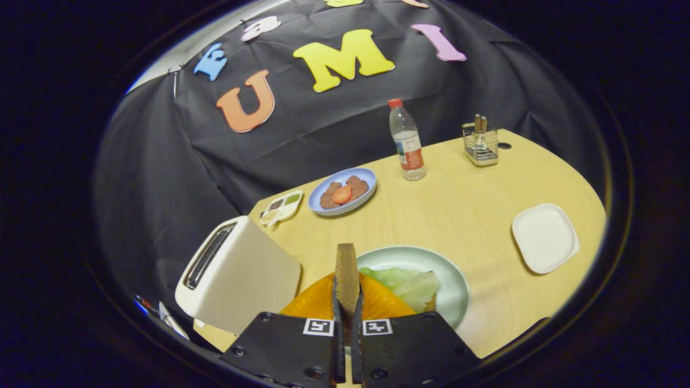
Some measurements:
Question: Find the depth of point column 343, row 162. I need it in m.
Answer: 0.758

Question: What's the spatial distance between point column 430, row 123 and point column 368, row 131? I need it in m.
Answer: 0.277

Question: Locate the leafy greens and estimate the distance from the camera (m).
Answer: column 407, row 283, 0.186m

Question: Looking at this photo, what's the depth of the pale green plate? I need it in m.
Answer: 0.175

